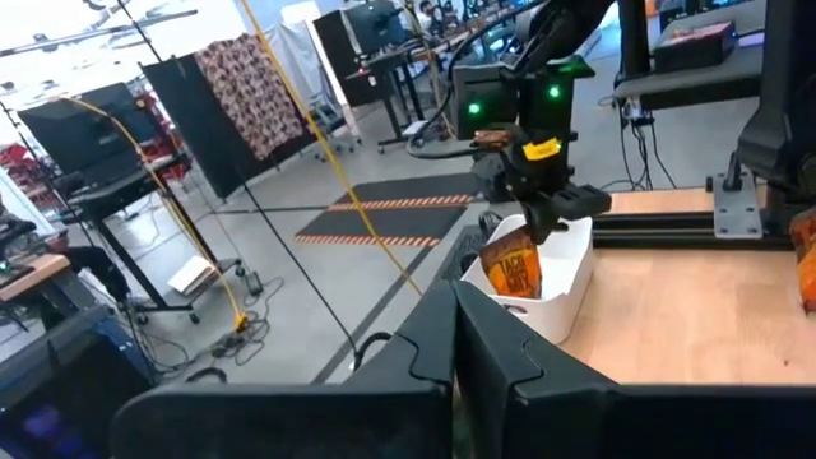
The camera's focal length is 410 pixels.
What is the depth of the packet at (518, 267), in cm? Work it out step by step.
Real size ~ 7.1 cm
Endpoints: (489, 280), (538, 259)
Size in the image = sqrt((538 - 489)**2 + (280 - 259)**2) = 53 px
Distance from the camera = focal length * real size / size in the image = 410 * 7.1 / 53 = 54.9 cm
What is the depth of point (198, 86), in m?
4.952
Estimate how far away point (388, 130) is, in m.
5.093
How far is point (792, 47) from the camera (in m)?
0.426
